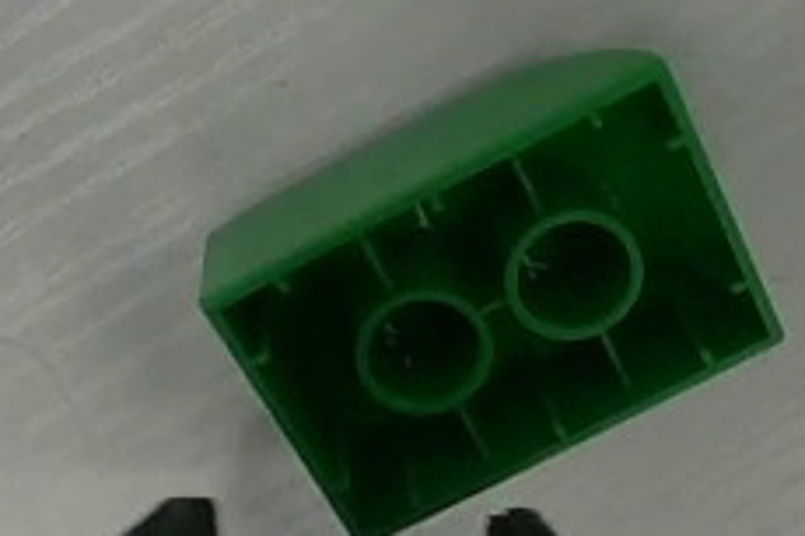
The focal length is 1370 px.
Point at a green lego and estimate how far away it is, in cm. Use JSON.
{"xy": [502, 278], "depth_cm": 12.8}
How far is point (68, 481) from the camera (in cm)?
15.7
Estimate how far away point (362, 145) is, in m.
0.142
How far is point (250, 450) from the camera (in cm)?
15.7
